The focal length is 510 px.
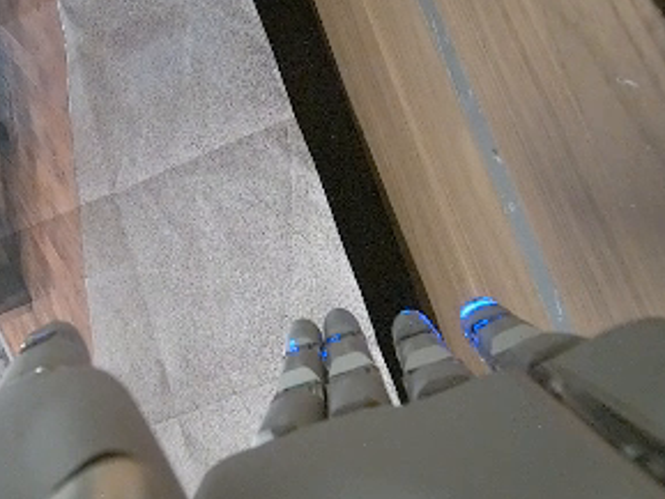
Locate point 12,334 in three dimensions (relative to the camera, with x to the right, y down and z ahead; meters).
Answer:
(-0.325, 0.079, 0.460)

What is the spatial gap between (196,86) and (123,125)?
8.6cm

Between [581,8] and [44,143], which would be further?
[44,143]

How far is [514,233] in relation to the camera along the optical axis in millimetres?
285

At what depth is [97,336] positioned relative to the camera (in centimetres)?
46.3

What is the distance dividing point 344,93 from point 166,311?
0.893 ft

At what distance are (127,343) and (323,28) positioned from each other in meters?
0.359

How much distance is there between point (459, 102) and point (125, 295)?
0.338 m

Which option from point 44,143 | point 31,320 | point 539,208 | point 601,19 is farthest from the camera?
point 44,143

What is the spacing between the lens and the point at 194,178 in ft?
1.633

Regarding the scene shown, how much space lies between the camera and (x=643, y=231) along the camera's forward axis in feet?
0.643

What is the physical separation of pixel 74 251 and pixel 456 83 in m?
0.381

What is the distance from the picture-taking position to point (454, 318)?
1.419ft

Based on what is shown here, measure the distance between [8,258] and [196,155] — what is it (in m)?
0.223

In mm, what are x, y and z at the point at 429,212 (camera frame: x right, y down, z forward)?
(67, -25, 413)

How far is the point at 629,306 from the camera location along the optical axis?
215 millimetres

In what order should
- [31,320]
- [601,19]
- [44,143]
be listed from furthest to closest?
[44,143], [31,320], [601,19]

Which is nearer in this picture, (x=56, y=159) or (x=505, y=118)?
(x=505, y=118)

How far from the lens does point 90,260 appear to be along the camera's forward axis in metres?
0.477

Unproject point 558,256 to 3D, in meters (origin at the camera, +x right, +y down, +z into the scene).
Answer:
(0.094, 0.004, 0.252)

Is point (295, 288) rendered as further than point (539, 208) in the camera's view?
Yes

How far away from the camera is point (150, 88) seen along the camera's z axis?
51.5 centimetres

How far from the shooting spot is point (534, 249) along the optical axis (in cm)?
27.1
